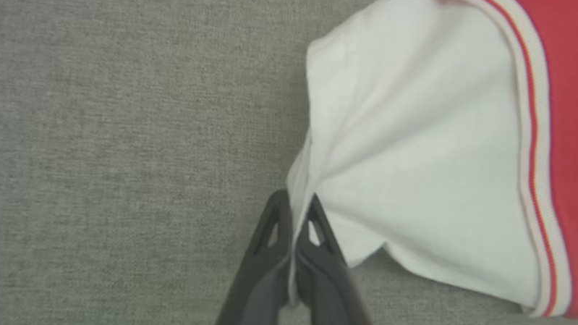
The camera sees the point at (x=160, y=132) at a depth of 0.133 meters.
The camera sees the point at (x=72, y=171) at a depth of 0.124 meters.
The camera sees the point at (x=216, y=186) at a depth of 0.132 meters.
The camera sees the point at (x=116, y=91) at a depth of 0.134 meters.
